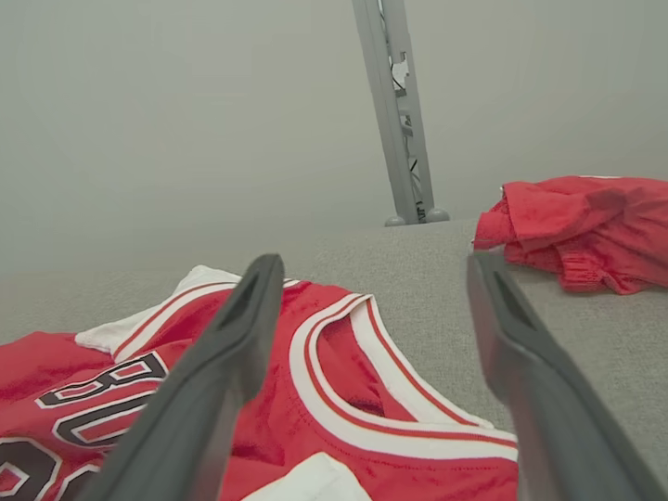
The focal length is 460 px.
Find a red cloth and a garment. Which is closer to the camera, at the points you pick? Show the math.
Red cloth: pixel (627, 234), depth ~ 29.5 cm
Garment: pixel (33, 408), depth ~ 22.4 cm
Comparison: 22.4 < 29.5
Closer to the camera: garment
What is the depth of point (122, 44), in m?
0.715
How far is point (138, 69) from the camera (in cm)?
73.0
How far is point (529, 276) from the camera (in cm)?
33.8
